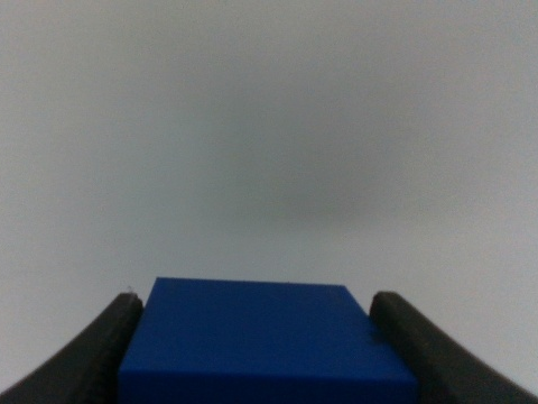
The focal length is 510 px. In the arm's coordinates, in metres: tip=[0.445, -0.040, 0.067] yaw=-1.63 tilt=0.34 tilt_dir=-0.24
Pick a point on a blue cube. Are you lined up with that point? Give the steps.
Blue cube: at (259, 341)
Spot straight below the gripper: (249, 341)
Gap right in the image ~ 0.000 m
Gap up in the image ~ 0.005 m
Image right, in the arm's axes = (cos(yaw), sin(yaw)) = (cos(-1.63), sin(-1.63)) = (-0.059, -0.998)
Image up, in the arm's axes = (-sin(yaw), cos(yaw)) = (0.998, -0.059)
Move = gap right * image right + gap up * image up = 0.000 * (-0.059, -0.998) + 0.005 * (0.998, -0.059) = (0.005, 0.000) m
Goal = tip + move = (0.445, -0.040) + (0.005, 0.000) = (0.450, -0.040) m
Distance to move = sqrt(0.005**2 + 0.000**2) = 0.005 m
Lined up (within 0.02 m)? 0.005 < 0.02, so yes
